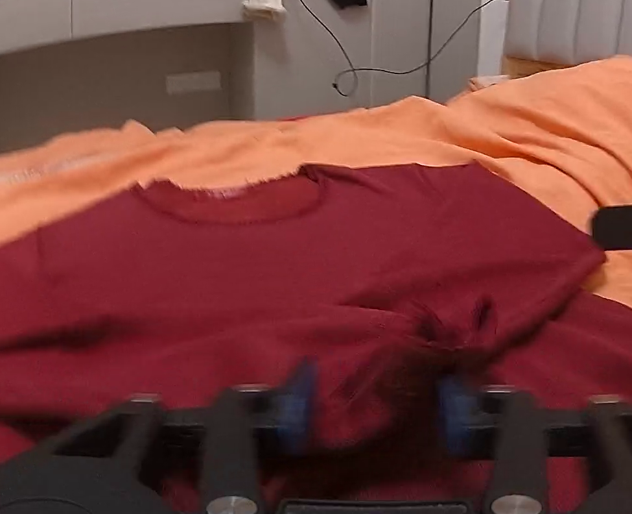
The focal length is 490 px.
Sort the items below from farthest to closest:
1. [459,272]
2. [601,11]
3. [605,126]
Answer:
[601,11] > [605,126] > [459,272]

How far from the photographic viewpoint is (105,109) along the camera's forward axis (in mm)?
2039

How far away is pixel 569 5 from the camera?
1172mm

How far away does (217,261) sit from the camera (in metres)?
0.308

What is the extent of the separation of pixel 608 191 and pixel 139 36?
2.110 metres

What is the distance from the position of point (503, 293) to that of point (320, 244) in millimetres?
124

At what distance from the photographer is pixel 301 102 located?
1.811 m

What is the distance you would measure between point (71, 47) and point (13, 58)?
11.49 inches

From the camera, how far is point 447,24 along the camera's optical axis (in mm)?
1875

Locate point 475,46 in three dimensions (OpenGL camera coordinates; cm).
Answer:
(69.0, 94.5, -195.5)

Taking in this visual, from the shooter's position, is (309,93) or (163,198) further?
(309,93)

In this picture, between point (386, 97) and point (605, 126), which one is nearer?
point (605, 126)

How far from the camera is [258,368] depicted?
0.182m

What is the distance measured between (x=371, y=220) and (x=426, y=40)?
1804 millimetres

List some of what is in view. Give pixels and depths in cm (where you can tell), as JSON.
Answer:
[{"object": "shirt", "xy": [240, 272], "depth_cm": 29.4}, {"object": "bunched cuff", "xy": [451, 334]}]

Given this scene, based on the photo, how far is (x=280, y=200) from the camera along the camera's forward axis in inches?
15.69

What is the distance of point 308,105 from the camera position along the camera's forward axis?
1823mm

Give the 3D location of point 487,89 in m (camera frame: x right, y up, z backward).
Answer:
(0.266, 0.267, -0.707)
